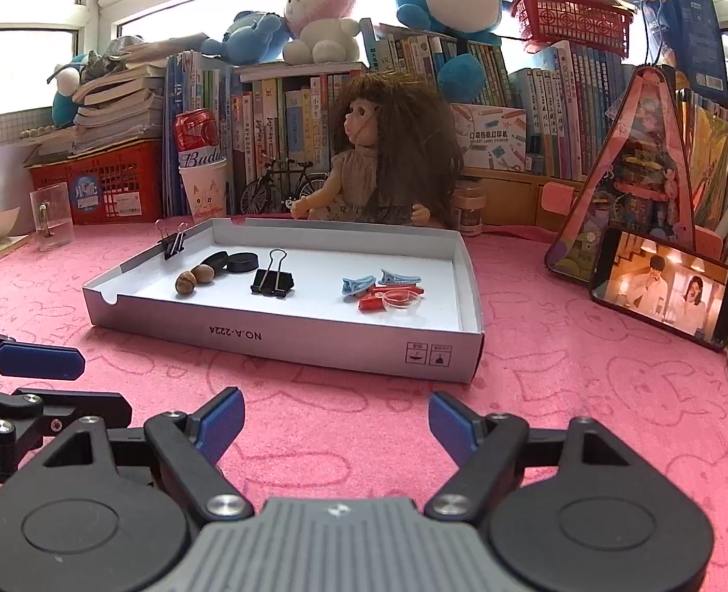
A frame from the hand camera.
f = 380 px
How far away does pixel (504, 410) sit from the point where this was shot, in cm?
20.7

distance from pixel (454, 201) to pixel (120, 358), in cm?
43.7

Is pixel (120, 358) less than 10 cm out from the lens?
No.

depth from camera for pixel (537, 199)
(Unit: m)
0.534

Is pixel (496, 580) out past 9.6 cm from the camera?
No.

